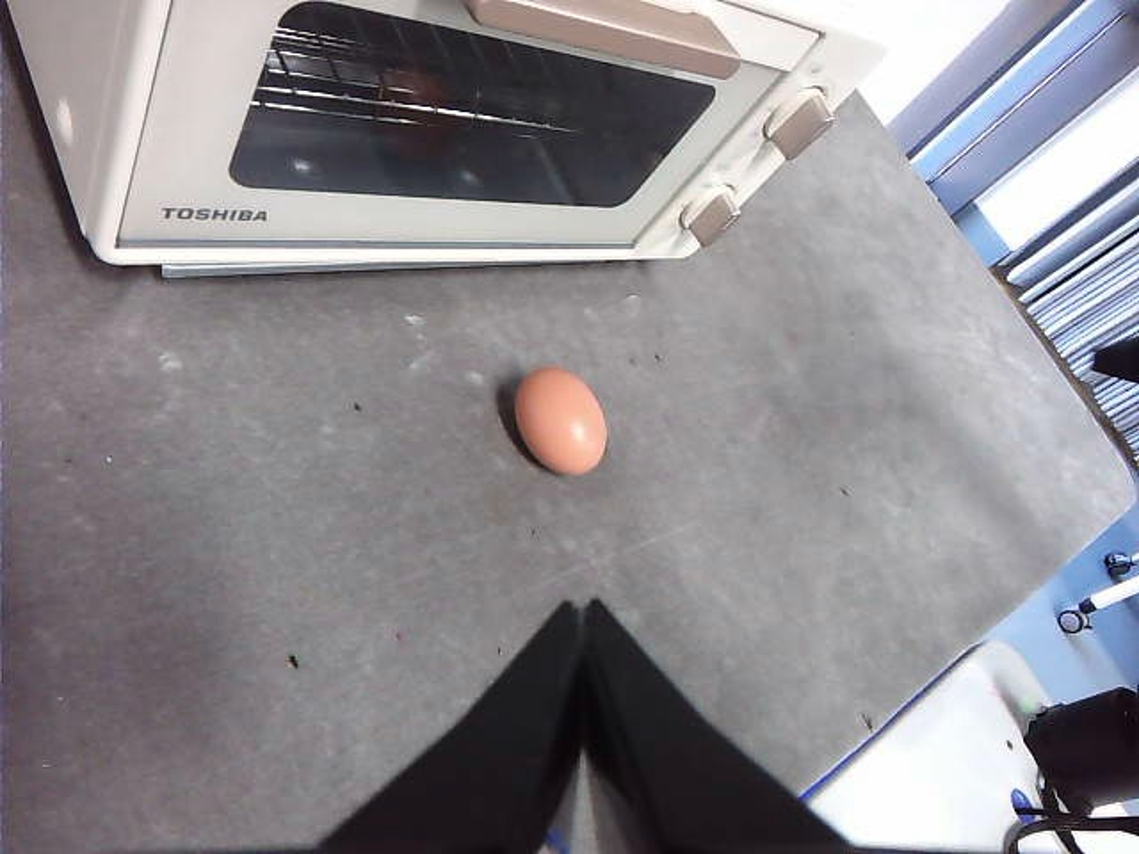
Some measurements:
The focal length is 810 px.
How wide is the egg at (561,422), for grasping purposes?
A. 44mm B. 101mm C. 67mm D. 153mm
A. 44mm
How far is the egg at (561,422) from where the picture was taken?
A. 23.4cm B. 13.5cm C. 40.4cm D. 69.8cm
C. 40.4cm
